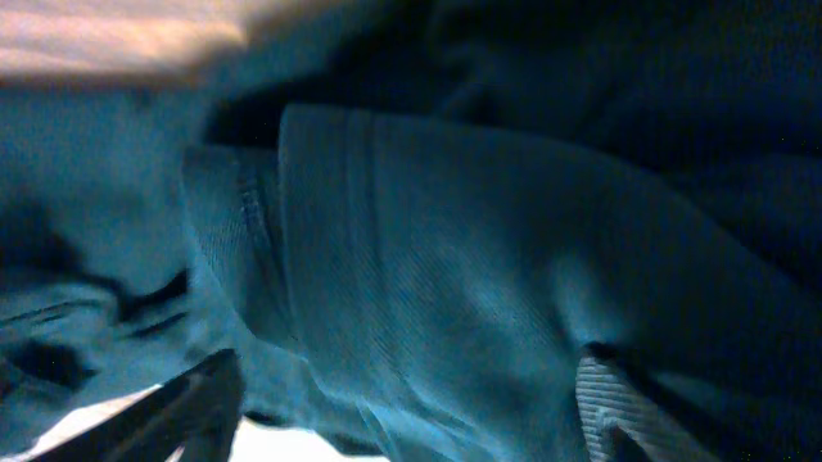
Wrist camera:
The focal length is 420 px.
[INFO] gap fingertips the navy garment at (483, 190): 4.6 centimeters
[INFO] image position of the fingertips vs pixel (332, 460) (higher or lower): higher
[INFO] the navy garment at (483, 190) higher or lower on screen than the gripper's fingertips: higher
